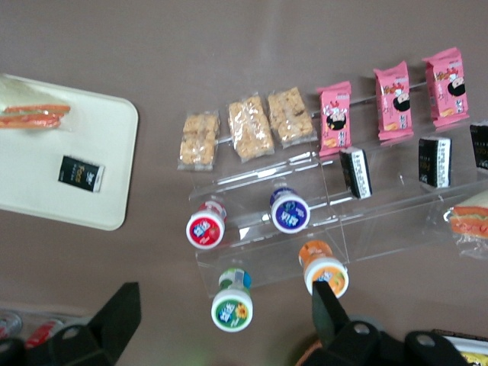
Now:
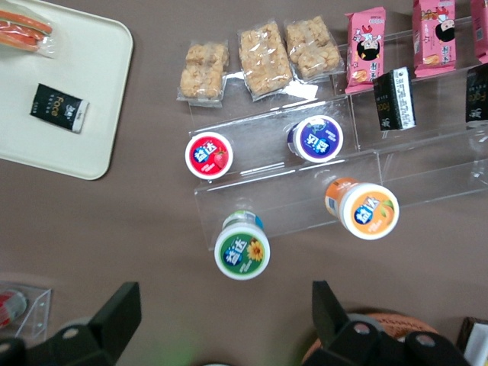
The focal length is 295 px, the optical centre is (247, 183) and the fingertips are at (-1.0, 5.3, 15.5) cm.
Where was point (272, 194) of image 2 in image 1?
[257, 254]
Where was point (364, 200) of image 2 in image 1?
[321, 273]
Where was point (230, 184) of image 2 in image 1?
[223, 251]
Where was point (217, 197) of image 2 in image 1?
[213, 260]
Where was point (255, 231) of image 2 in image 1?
[241, 297]
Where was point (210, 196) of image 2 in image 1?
[208, 259]
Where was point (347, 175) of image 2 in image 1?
[317, 239]
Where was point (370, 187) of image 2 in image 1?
[326, 263]
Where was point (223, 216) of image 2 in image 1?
[218, 273]
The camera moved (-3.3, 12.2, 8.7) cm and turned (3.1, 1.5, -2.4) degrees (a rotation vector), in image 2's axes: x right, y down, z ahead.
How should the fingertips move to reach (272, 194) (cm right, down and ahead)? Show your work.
Match in image 1: (257, 254)
Lens distortion: small
Without the rotation = (257, 254) rotated by (-3.1, -1.5, 2.4) degrees = (246, 271)
Disparity in y = 271 - 194 = 77 px
Pixels from centre = 271 - 183 = 88 px
Depth = (focal length * move down - pixels from centre * move ahead) / disparity = (295 * 12.2 - 88 * 8.7) / 77 = (3599 - 765.6) / 77 = 2833.4 / 77 = 36.8 cm
Right of the camera = (x - centre x) * depth / focal length = (272 - 247) * 36.8 / 295 = 3.1 cm
Down from the camera = (y - centre y) * depth / focal length = (194 - 183) * 36.8 / 295 = 1.4 cm
Offset = (right, down, depth) - fingertips = (3.1, 1.4, 36.8) - (-1.0, 5.3, 15.5) = (4.1, -3.9, 21.3) cm
Between the fingers? no
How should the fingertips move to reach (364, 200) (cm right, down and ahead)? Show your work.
Match in image 1: (321, 273)
Lens distortion: small
Without the rotation = (321, 273) rotated by (-3.1, -1.5, 2.4) degrees = (310, 293)
Disparity in y = 293 - 200 = 93 px
Pixels from centre = 293 - 183 = 110 px
Depth = (focal length * move down - pixels from centre * move ahead) / disparity = (295 * 12.2 - 110 * 8.7) / 93 = (3599 - 957) / 93 = 2642 / 93 = 28.4 cm
Right of the camera ≈ 11.4 cm
Down from the camera ≈ 1.7 cm
Offset = (right, down, depth) - fingertips = (11.4, 1.7, 28.4) - (-1.0, 5.3, 15.5) = (12.4, -3.6, 12.9) cm
Between the fingers? no
